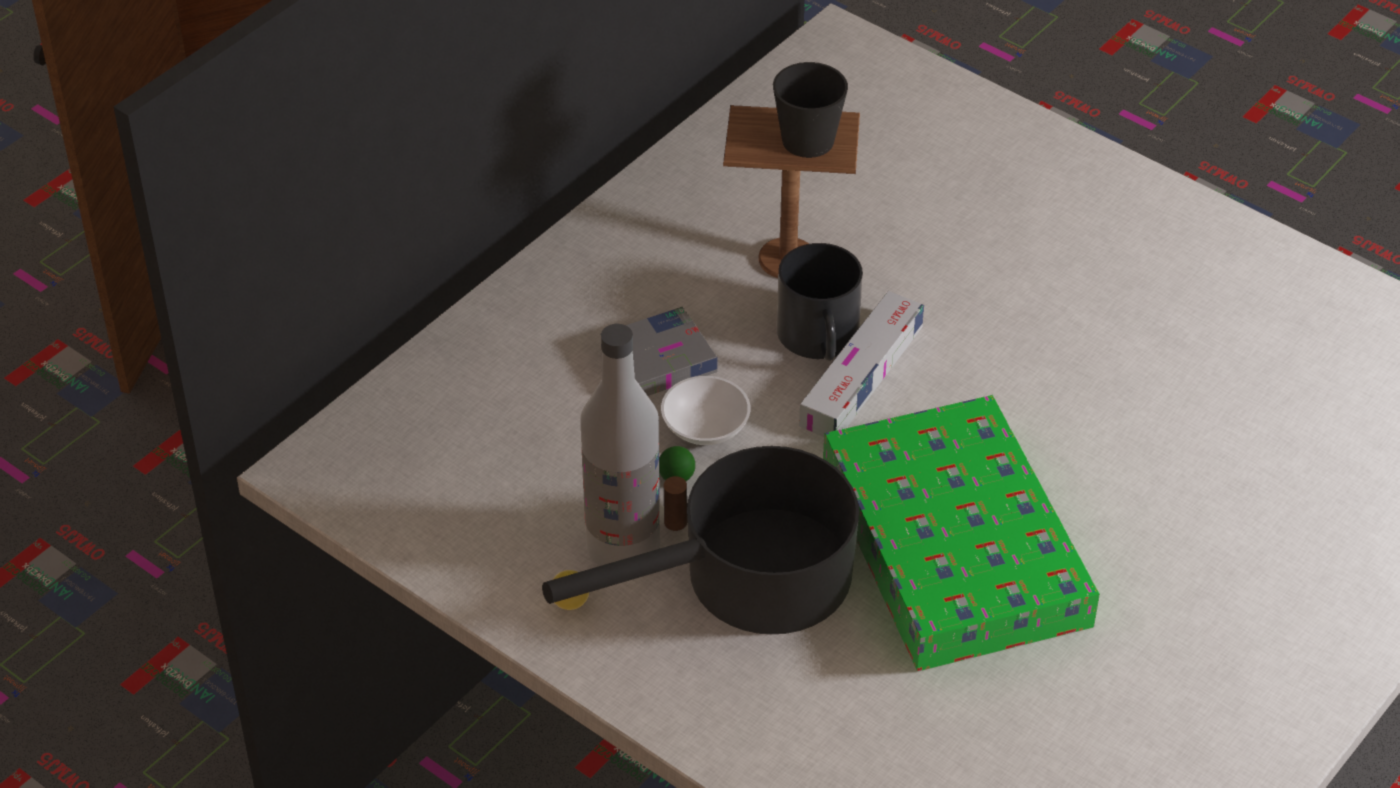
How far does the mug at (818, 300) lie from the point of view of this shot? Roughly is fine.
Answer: Approximately 2.8 m.
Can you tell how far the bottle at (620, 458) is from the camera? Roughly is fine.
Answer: It's about 2.5 m away.
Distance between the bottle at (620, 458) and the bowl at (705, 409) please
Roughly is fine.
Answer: approx 0.3 m
